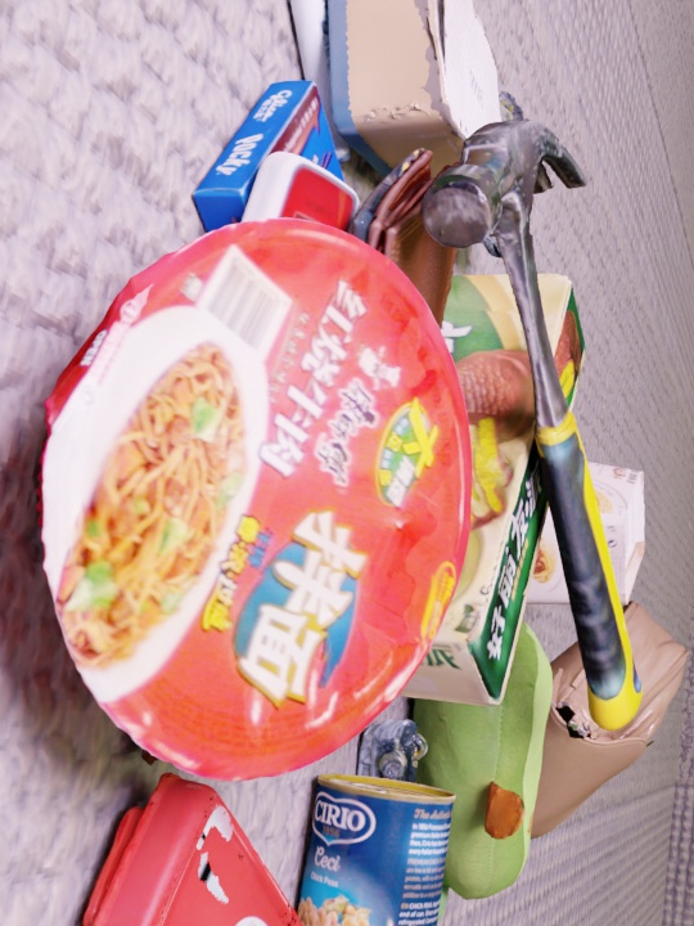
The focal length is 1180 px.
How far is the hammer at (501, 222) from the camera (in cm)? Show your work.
Edges: (455, 163), (640, 706)
Real span parallel to the image plane ~ 27.8 cm
Apparent span = sqrt((640 - 455)**2 + (706 - 163)**2) = 574 px
Distance from the camera = focal length * real span / apparent span = 1180 * 27.8 / 574 = 57.1 cm
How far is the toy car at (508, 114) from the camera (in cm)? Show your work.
Edges: (512, 95), (496, 256)
Real span parallel to the image plane ~ 10.5 cm
Apparent span = sqrt((512 - 496)**2 + (256 - 95)**2) = 162 px
Distance from the camera = focal length * real span / apparent span = 1180 * 10.5 / 162 = 76.5 cm
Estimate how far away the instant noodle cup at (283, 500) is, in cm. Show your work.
Edges: (255, 223), (255, 780)
Real span parallel to the image plane ~ 20.0 cm
Apparent span = 780 - 223 = 557 px
Distance from the camera = focal length * real span / apparent span = 1180 * 20.0 / 557 = 42.4 cm
